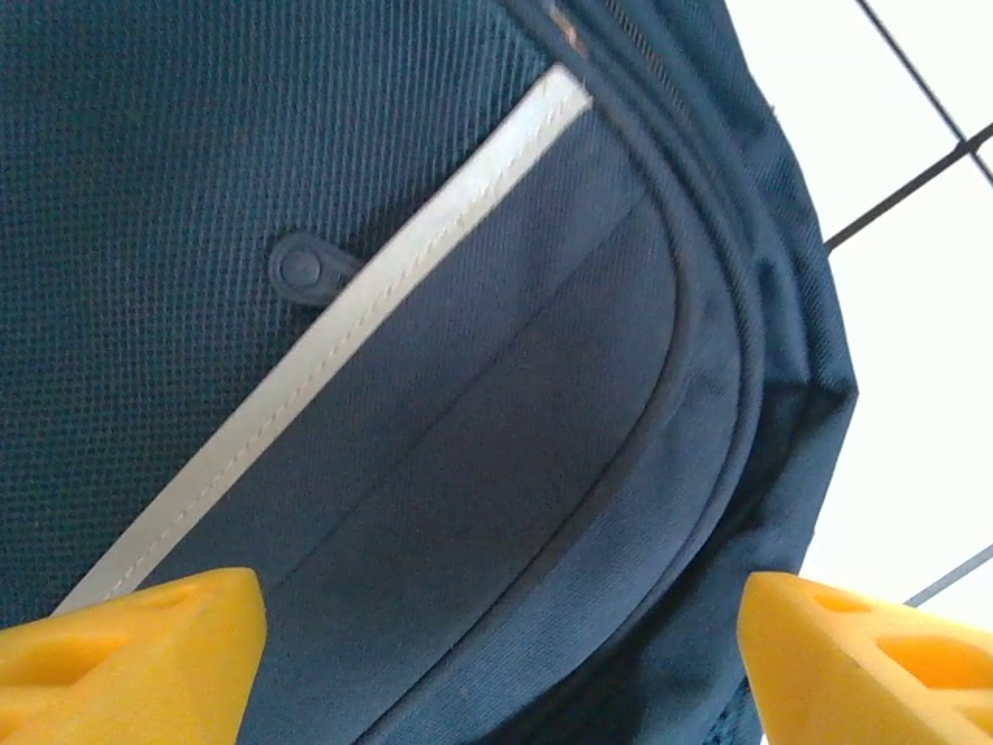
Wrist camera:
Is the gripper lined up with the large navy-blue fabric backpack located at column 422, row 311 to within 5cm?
yep
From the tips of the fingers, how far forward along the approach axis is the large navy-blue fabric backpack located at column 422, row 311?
3.9cm
